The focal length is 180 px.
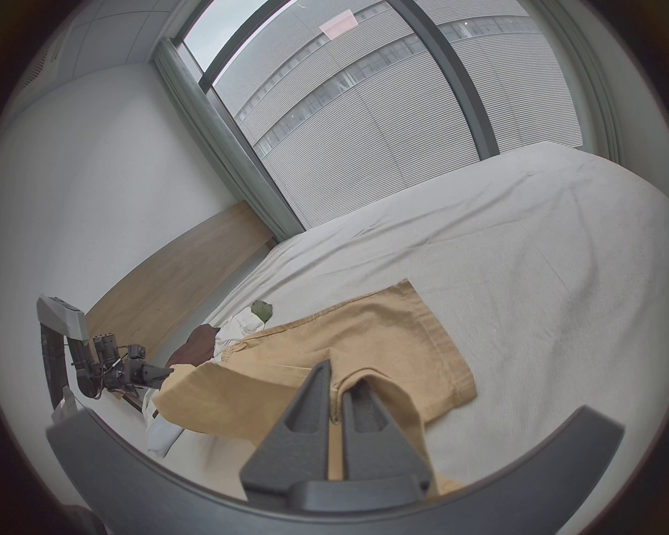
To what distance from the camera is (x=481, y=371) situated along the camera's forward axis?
145mm

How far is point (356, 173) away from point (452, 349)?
3.749ft

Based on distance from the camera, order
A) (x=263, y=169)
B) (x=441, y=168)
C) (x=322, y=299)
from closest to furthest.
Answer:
1. (x=322, y=299)
2. (x=441, y=168)
3. (x=263, y=169)

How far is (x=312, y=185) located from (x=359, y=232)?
29.51 inches

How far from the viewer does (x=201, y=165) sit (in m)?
1.112

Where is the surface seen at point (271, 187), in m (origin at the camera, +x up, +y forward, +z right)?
(0.594, 1.231, -0.464)

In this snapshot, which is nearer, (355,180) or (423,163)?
(423,163)

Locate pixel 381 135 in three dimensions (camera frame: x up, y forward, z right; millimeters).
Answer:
(782, 900, 279)

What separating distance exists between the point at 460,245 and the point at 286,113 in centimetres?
132.2

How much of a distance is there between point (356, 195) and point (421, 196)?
580 millimetres

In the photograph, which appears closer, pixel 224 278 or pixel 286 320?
pixel 286 320

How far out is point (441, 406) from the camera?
132mm

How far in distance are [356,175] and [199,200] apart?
3.709 ft

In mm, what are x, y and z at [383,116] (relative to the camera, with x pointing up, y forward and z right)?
(873, 829, 286)

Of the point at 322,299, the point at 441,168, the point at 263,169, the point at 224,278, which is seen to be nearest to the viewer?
the point at 322,299

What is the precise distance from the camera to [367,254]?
504 mm

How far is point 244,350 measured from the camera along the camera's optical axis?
1.304 feet

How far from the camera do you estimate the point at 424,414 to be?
133mm

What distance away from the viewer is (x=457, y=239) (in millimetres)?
342

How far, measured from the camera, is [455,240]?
34.2cm

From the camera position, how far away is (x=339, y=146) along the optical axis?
1014mm

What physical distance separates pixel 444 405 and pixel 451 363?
50 millimetres
